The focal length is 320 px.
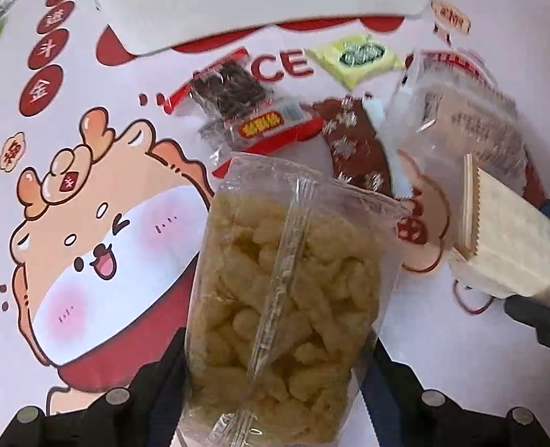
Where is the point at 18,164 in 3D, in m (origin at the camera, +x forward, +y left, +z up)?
(0.212, 0.221, 0.058)

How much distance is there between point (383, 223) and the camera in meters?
0.10

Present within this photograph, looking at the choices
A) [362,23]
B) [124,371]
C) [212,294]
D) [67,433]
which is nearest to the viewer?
[67,433]

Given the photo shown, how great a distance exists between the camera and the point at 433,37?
0.26m

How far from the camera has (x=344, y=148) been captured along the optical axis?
0.20 m

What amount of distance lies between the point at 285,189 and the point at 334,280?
0.03m

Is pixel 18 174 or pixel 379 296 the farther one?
pixel 18 174

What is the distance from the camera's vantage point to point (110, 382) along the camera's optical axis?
0.564ft

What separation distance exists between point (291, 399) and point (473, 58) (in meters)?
0.34

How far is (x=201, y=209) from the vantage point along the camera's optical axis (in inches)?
8.01

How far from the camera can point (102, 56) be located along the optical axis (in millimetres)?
242

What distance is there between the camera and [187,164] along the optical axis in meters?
0.21

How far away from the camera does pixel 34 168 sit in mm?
211

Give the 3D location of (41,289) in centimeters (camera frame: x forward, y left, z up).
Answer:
(18.6, 16.9, -4.4)

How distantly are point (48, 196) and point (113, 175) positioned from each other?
61mm

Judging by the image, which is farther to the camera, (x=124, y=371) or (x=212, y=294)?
(x=124, y=371)

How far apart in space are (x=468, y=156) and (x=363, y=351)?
0.360 feet

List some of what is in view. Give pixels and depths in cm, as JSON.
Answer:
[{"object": "brown wrapper", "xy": [351, 144], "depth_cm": 20.3}, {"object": "red-edged dark bar", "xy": [242, 102], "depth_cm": 20.2}, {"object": "yellow-green sachet", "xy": [354, 57], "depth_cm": 22.1}]
